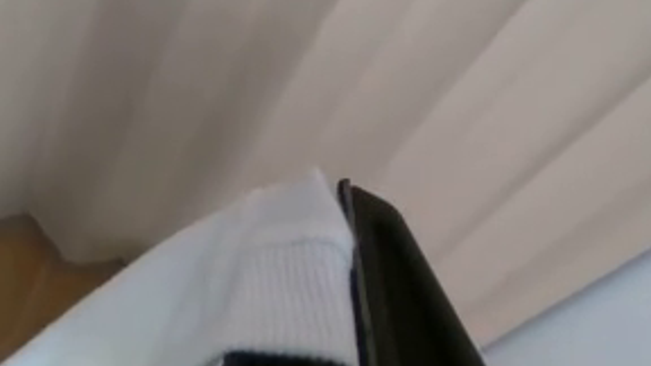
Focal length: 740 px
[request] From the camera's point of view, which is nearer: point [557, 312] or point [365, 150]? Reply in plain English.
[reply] Point [365, 150] is closest.
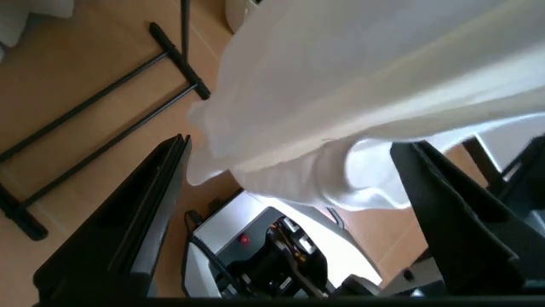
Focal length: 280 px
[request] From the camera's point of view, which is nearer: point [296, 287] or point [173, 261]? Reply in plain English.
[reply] Point [296, 287] is closest.
